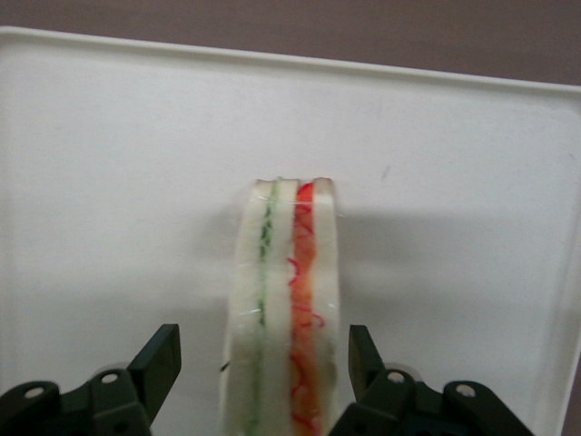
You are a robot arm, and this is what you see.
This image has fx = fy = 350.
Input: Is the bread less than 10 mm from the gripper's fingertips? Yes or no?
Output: no
